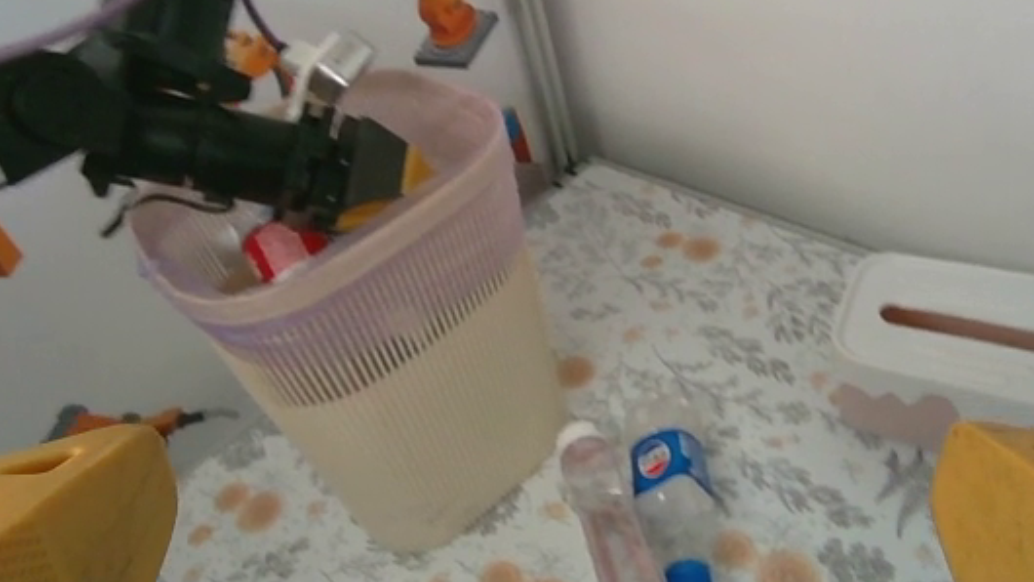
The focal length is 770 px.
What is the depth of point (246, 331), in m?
0.443
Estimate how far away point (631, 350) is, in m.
0.734
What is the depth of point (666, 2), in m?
0.850
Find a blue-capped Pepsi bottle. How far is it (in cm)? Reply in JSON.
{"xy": [674, 497], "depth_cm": 54.2}
